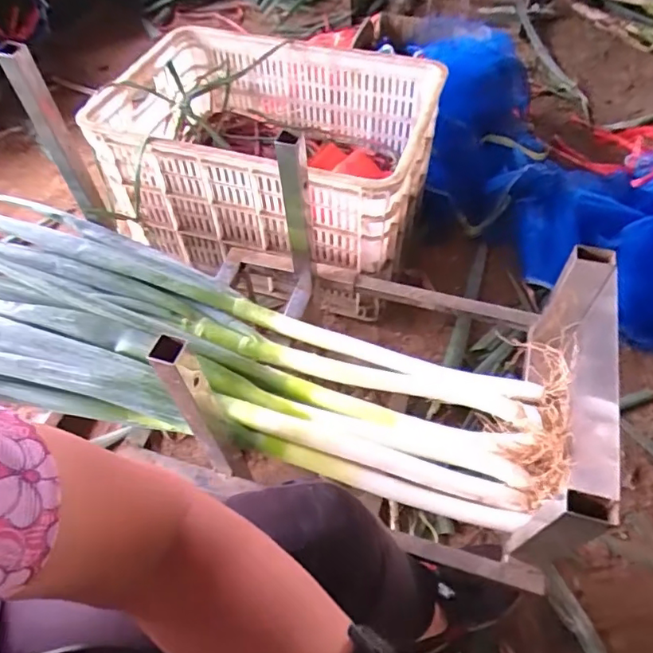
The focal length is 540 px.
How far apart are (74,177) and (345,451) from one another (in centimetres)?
56.5

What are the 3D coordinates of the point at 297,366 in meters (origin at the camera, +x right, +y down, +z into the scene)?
(-0.036, 0.049, 0.661)

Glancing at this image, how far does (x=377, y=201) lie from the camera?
2.415 feet

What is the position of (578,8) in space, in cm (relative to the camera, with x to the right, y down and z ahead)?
(70.8, -89.4, 151.7)

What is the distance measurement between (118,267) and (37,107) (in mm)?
228

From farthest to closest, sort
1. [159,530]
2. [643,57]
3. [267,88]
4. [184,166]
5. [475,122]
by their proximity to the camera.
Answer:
[643,57] → [475,122] → [267,88] → [184,166] → [159,530]

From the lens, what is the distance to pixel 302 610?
27.1cm

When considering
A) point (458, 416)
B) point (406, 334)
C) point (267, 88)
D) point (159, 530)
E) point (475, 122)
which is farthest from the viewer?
point (475, 122)

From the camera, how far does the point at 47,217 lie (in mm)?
835

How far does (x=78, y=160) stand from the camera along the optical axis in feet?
2.51

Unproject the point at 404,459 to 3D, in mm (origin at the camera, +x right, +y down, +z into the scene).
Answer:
(82, 140, 571)

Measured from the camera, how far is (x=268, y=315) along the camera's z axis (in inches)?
27.40

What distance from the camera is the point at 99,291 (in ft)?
2.37

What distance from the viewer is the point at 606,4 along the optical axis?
150.3 centimetres

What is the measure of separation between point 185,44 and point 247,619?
3.460 feet

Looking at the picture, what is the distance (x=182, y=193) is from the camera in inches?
34.21

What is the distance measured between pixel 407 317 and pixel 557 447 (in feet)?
1.32

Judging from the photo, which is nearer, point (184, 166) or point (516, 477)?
point (516, 477)

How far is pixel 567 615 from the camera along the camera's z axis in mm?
648

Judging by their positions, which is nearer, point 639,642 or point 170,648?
point 170,648

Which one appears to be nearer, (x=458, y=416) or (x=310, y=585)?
(x=310, y=585)

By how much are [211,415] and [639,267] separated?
79.7cm

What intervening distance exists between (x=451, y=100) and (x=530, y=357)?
0.65 metres
